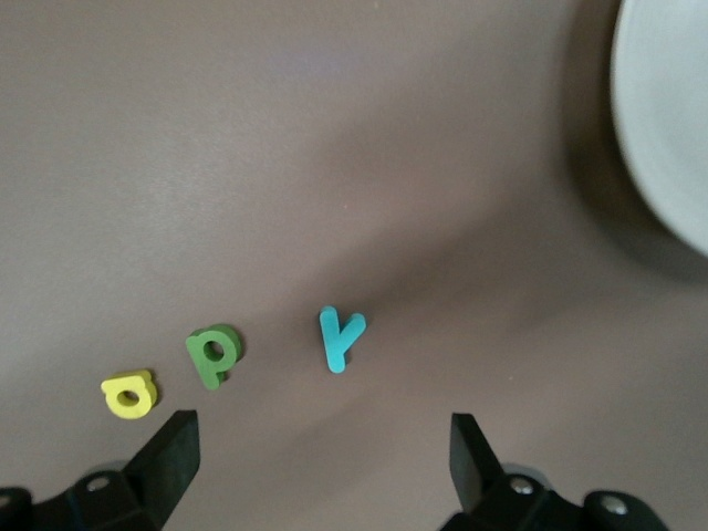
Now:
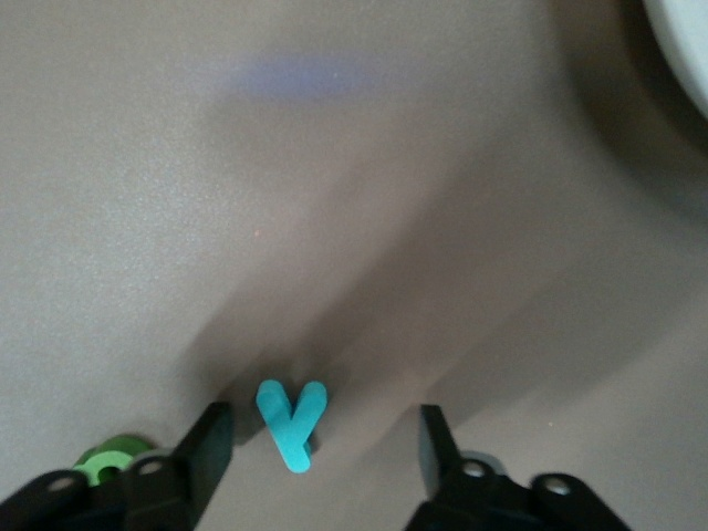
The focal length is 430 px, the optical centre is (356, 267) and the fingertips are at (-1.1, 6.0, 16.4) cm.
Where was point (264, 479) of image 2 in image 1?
[310, 374]
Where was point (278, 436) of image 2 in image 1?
[328, 344]
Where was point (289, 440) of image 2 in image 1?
[334, 349]
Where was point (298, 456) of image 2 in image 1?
[338, 360]
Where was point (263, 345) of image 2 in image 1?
[331, 282]
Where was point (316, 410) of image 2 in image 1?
[356, 331]
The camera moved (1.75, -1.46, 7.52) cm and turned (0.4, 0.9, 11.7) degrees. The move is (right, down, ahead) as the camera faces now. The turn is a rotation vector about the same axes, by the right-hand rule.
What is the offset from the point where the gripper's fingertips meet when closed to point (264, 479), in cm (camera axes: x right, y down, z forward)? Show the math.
In image 1: (310, 374)
Lens distortion: small
Corrected for the turn = (310, 374) rotated by (-0.4, -0.9, -11.7) degrees = (326, 385)
Disparity in y = 385 − 479 = -94 px
Pixels from centre = 385 − 267 = 118 px
Depth = (focal length × move down − pixels from centre × move ahead) ÷ disparity = (430 × (-1.46) − 118 × 7.52) ÷ (-94) = (-627.8 − 887.36) ÷ (-94) = -1515.16 ÷ (-94) = 16.1 cm
Right of the camera = (x − centre x) × depth ÷ focal length = (264 − 356) × 16.1 ÷ 430 = -3.4 cm
Down from the camera = (y − centre y) × depth ÷ focal length = (479 − 267) × 16.1 ÷ 430 = 7.9 cm
Offset = (right, down, depth) − fingertips = (-3.4, 7.9, 16.1) − (-1.1, 6.0, 16.4) = (-2.3, 1.9, -0.3) cm
If I closed now, would that point be between the fingertips? no
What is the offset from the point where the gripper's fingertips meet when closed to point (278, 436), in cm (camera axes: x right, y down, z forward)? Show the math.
In image 1: (328, 344)
Lens distortion: small
Corrected for the turn = (328, 344) rotated by (-0.4, -0.9, -11.7) degrees = (338, 352)
Disparity in y = 352 − 436 = -84 px
Pixels from centre = 352 − 267 = 85 px
Depth = (focal length × move down − pixels from centre × move ahead) ÷ disparity = (430 × (-1.46) − 85 × 7.52) ÷ (-84) = (-627.8 − 639.2) ÷ (-84) = -1267 ÷ (-84) = 15.1 cm
Right of the camera = (x − centre x) × depth ÷ focal length = (278 − 356) × 15.1 ÷ 430 = -2.7 cm
Down from the camera = (y − centre y) × depth ÷ focal length = (436 − 267) × 15.1 ÷ 430 = 5.9 cm
Offset = (right, down, depth) − fingertips = (-2.7, 5.9, 15.1) − (-1.1, 6.0, 16.4) = (-1.6, -0.1, -1.3) cm
If I closed now, would that point be between the fingertips? yes
